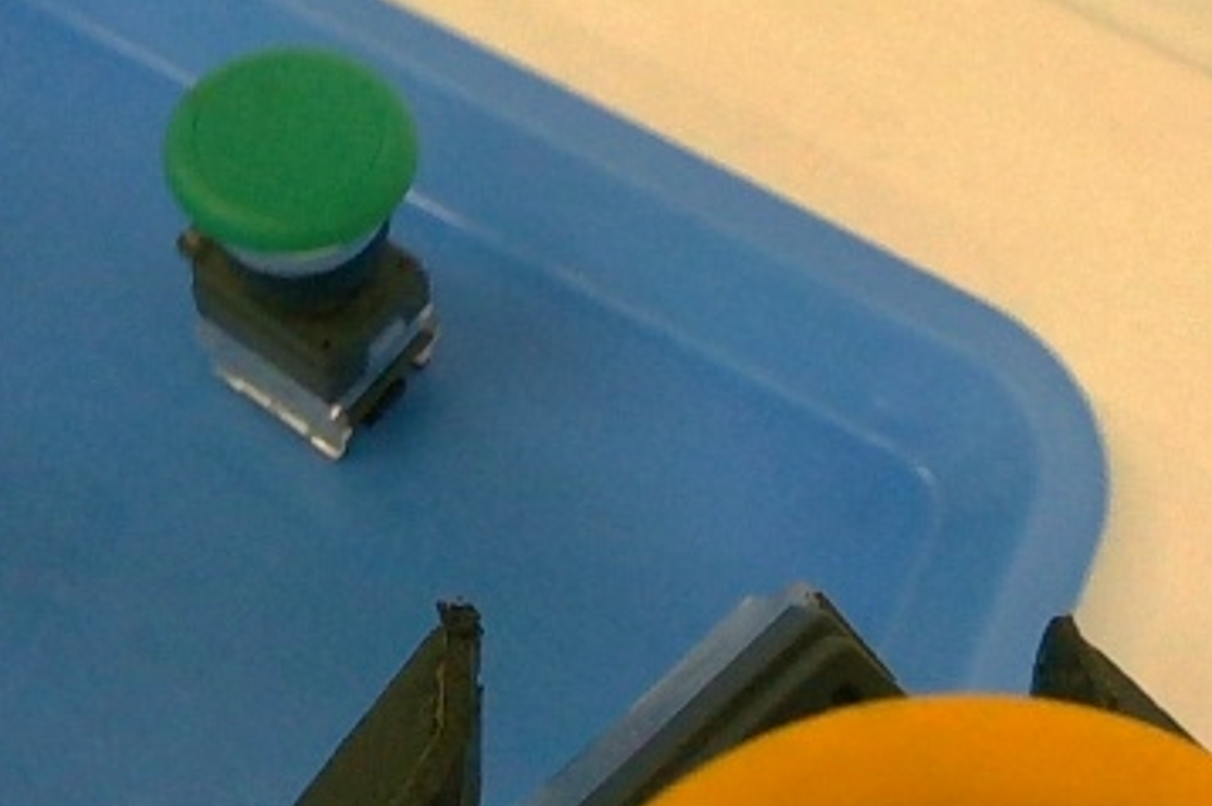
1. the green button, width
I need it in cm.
The green button measures 3.6 centimetres across.
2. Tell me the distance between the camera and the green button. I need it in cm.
The camera is separated from the green button by 20.5 centimetres.
